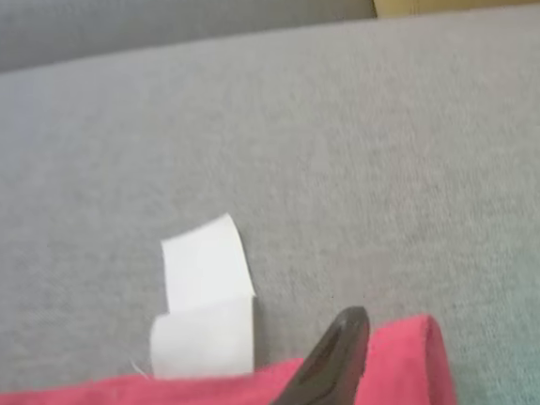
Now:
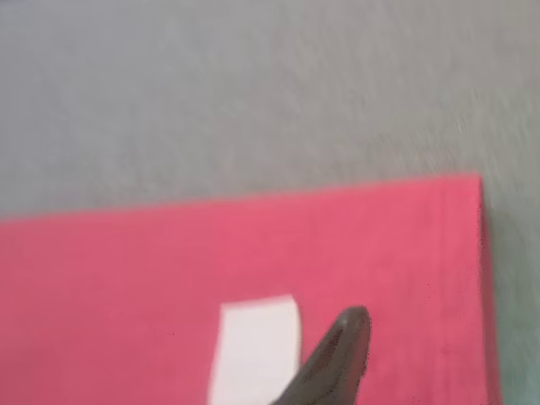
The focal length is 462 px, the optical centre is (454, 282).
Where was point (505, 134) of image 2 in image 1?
[499, 321]
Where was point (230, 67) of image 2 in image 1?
[118, 225]
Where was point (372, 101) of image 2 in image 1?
[317, 275]
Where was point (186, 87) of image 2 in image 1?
[51, 255]
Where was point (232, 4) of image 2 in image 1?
[128, 135]
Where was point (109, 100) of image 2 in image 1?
out of view
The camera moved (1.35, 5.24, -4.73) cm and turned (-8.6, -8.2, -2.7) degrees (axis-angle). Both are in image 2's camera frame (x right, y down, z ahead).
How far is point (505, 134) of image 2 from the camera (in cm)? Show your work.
In image 1: (499, 321)
Lens distortion: small
With the camera's turn undone = (499, 321) rotated by (8.6, 8.2, 2.7) degrees = (567, 255)
Disparity in y = 255 - 134 = 121 px
Pixels from centre = 255 - 282 = -27 px
Depth = (focal length * move down - pixels from centre * move ahead) / disparity = (462 * 5.24 - (-27) * (-4.73)) / 121 = (2420.88 - 127.71) / 121 = 2293.17 / 121 = 19.0 cm
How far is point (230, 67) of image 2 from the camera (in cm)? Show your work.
In image 1: (118, 225)
Lens distortion: small
With the camera's turn undone = (118, 225) rotated by (8.6, 8.2, 2.7) degrees = (206, 147)
Disparity in y = 147 - 67 = 80 px
Pixels from centre = 147 - 282 = -135 px
Depth = (focal length * move down - pixels from centre * move ahead) / disparity = (462 * 5.24 - (-135) * (-4.73)) / 80 = (2420.88 - 638.55) / 80 = 1782.33 / 80 = 22.3 cm
